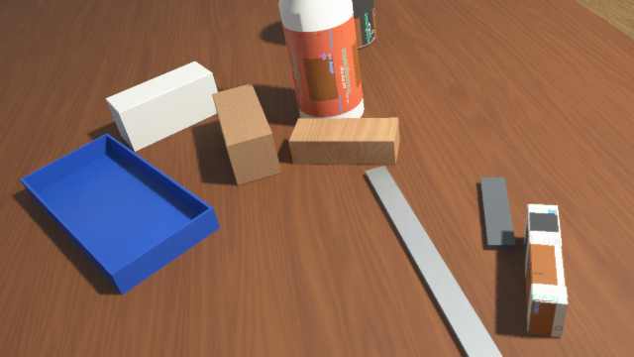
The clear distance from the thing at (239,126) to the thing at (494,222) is 176 millimeters.
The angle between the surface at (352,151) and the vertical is 0 degrees.
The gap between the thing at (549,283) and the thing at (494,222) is 6 millimeters.
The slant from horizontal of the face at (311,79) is 90 degrees.
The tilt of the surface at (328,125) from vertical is 90 degrees.
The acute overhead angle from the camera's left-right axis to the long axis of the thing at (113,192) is 46 degrees.
